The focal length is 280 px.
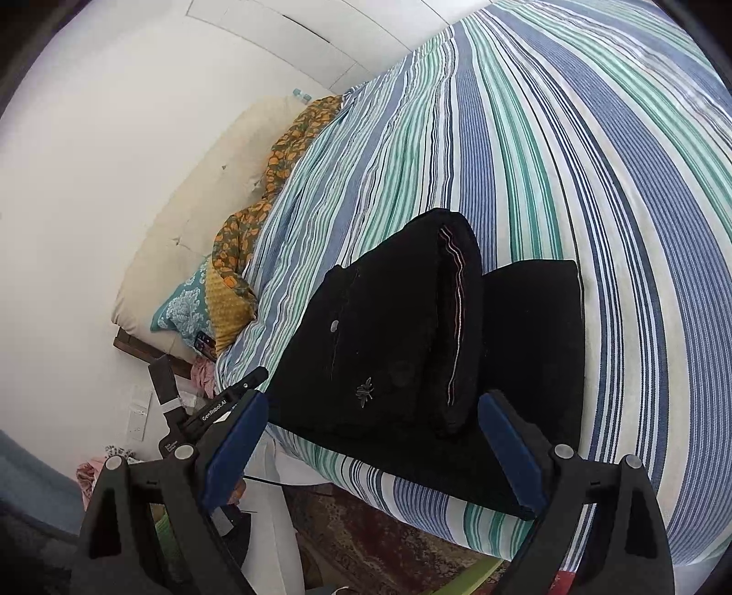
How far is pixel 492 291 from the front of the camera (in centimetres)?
19.8

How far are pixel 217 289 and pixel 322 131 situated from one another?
827 millimetres

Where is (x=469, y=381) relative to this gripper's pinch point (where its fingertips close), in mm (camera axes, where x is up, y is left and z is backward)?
(-5, -64, -42)

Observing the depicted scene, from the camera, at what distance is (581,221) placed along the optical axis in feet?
0.553

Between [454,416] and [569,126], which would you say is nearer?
[454,416]

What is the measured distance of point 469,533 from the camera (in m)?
0.143

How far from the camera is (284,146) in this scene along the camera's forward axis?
113.0cm

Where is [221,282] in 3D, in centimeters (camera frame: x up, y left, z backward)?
(9.9, 43.1, -75.1)

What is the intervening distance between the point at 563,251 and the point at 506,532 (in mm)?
204

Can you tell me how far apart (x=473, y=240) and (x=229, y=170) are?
1.320 metres

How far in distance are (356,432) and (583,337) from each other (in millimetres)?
187

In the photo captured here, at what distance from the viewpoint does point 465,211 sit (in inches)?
11.40

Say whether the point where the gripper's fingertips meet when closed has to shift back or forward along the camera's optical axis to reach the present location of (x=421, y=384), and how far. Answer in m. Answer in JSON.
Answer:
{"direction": "forward", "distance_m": 0.058}

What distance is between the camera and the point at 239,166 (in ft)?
3.692

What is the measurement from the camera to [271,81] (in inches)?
57.97

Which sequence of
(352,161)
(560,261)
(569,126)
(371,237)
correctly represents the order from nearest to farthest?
(560,261) → (569,126) → (371,237) → (352,161)

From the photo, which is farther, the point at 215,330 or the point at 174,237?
the point at 174,237

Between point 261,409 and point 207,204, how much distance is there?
125.7cm

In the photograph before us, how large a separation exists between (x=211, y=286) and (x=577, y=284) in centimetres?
88.3

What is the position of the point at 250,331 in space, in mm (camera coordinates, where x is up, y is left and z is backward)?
(-42, 324, -736)

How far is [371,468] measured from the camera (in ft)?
0.737

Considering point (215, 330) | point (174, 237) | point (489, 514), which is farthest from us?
point (174, 237)

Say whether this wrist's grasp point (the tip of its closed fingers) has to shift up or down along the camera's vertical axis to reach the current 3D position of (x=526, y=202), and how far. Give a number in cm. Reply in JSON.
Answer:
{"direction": "up", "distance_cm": 14.4}

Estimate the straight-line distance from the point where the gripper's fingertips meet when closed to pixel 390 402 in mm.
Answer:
74

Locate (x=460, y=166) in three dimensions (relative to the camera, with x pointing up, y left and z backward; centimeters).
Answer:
(20.2, -12.5, -32.9)

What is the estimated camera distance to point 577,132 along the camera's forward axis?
187 mm

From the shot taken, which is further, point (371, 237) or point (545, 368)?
point (371, 237)
